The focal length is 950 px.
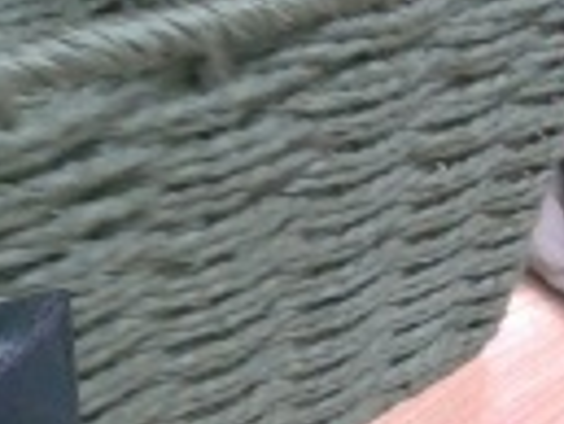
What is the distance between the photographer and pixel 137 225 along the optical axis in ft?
0.47

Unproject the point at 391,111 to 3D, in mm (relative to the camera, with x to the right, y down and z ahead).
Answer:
(19, -17, 166)

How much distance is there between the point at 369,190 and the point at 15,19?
0.661ft

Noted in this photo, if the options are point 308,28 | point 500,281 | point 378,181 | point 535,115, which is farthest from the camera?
point 500,281

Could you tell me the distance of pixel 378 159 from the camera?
171mm

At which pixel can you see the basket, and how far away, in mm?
(80, 172), 133 mm

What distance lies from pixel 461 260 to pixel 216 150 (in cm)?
8.7

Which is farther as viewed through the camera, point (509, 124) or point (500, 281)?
point (500, 281)

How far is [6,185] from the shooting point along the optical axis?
126mm

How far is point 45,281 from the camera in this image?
0.14 m

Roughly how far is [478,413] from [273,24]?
132 mm

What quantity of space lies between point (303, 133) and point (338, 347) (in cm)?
5.9

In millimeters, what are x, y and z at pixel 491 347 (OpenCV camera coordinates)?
(57, 37, 251)

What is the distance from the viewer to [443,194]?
0.632 ft

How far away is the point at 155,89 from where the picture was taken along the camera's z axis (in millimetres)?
134

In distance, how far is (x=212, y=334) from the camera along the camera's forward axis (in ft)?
0.56

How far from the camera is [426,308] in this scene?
0.21 m

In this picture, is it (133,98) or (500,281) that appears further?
(500,281)
